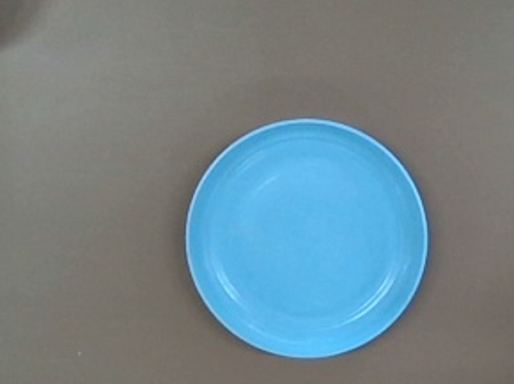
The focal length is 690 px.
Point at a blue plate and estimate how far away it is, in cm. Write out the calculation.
Location: (307, 238)
Endpoints: (185, 238), (428, 238)
Size in the image = 428 - 185 = 243 px
Actual size ~ 20.3 cm
Distance = focal length * actual size / size in the image = 690 * 20.3 / 243 = 57.6 cm
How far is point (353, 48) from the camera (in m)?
0.560
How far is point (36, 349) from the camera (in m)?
0.606
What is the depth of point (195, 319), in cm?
60.2
